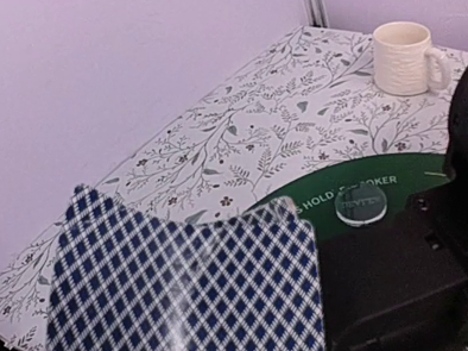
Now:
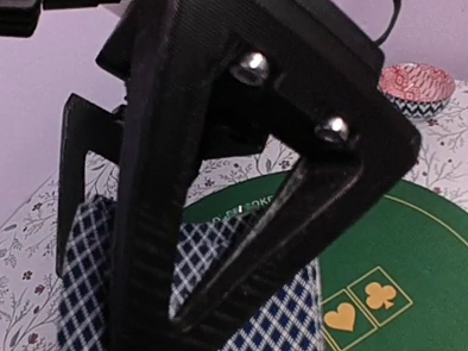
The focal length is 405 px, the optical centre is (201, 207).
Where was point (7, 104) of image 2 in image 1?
[120, 57]
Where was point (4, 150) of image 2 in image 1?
[113, 103]
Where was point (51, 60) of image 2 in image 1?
[166, 16]
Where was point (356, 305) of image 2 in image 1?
hidden
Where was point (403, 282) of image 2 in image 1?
out of view
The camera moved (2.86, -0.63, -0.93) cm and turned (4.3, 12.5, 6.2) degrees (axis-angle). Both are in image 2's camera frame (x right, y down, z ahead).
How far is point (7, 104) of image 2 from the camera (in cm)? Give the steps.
Same point in image 1: (120, 57)
Lens distortion: too large to triangulate
Depth by eye ≈ 57.8 cm
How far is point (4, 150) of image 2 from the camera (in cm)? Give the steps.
Same point in image 1: (113, 103)
Lens distortion: too large to triangulate
Depth by eye ≈ 59.2 cm
